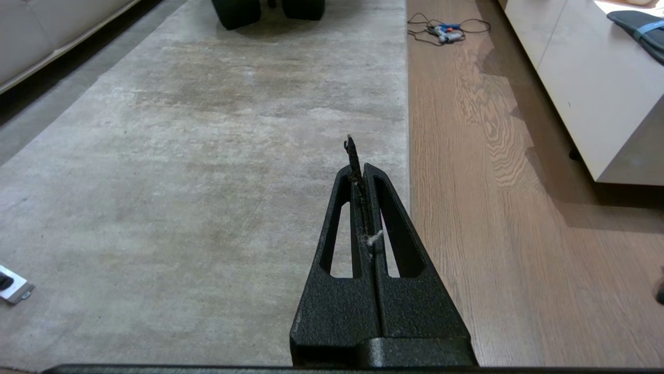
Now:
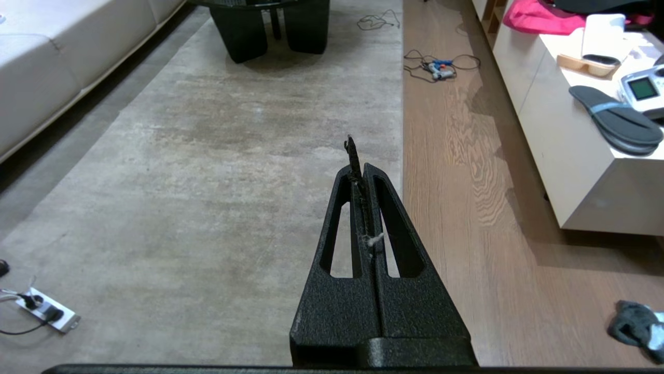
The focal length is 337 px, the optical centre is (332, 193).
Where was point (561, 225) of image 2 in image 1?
[596, 179]
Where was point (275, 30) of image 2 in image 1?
[270, 0]
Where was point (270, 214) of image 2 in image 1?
[259, 175]
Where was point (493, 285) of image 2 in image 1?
[517, 249]
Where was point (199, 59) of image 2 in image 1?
[188, 27]
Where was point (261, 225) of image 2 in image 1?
[249, 186]
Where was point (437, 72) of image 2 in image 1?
[443, 35]
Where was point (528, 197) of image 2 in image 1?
[551, 156]
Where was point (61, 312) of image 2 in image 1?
[10, 280]
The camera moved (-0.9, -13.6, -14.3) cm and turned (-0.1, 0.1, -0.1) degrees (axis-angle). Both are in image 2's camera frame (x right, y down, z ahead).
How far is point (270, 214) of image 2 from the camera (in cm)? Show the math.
In image 1: (259, 175)
Lens distortion: small
With the camera's turn undone = (259, 175) rotated by (0.1, -0.1, 0.1) degrees = (258, 174)
Disparity in y = 174 − 214 = -40 px
Pixels from centre = 174 − 193 = -19 px
Depth = (focal length × move down − pixels from centre × move ahead) ÷ disparity = (337 × (-13.6) − (-19) × (-14.3)) ÷ (-40) = (-4583.2 − 271.7) ÷ (-40) = -4854.9 ÷ (-40) = 121.4 cm
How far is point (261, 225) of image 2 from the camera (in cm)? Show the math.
In image 1: (249, 186)
Lens distortion: small
With the camera's turn undone = (249, 186) rotated by (0.1, -0.1, 0.1) degrees = (248, 185)
Disparity in y = 185 − 225 = -40 px
Pixels from centre = 185 − 193 = -8 px
Depth = (focal length × move down − pixels from centre × move ahead) ÷ disparity = (337 × (-13.6) − (-8) × (-14.3)) ÷ (-40) = (-4583.2 − 114.4) ÷ (-40) = -4697.6 ÷ (-40) = 117.4 cm
